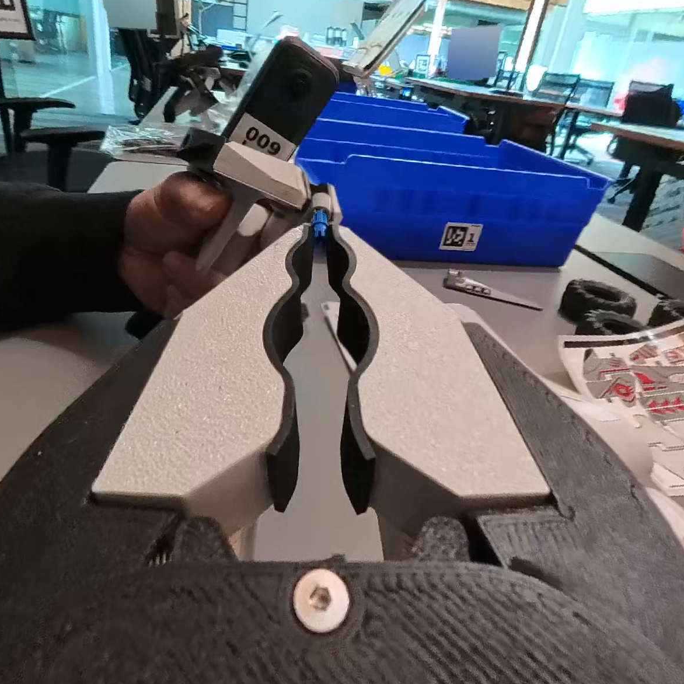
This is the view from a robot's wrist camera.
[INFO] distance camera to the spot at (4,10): 1.403m.
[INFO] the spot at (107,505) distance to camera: 0.065m.
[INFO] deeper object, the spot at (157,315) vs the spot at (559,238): The spot at (559,238).
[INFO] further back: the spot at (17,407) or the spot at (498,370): The spot at (17,407).
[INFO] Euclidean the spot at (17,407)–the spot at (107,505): 0.216m.
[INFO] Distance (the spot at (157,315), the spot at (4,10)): 1.907m.
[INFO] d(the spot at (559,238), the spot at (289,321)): 0.471m.
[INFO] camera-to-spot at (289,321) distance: 0.103m.
